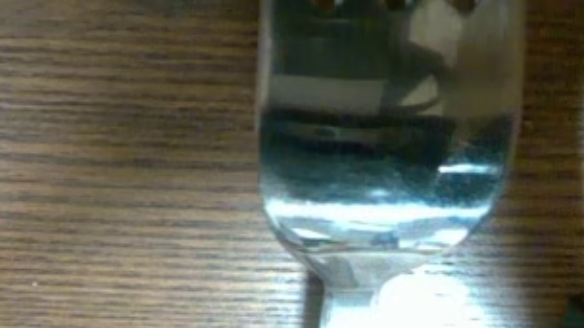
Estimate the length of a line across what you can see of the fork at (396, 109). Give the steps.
Actual size ≈ 2.7 cm
Edges: (258, 109), (519, 109)
Size in pixels = 519 - 258 = 261 px
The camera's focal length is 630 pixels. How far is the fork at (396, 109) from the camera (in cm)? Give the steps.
Depth = focal length * actual size / size in pixels = 630 * 2.7 / 261 = 6.5 cm
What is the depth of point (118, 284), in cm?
9.2
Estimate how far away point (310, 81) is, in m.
0.063
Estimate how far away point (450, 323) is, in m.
0.095
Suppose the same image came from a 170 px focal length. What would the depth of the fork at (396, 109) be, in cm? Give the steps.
Depth = focal length * actual size / size in pixels = 170 * 2.7 / 261 = 1.8 cm
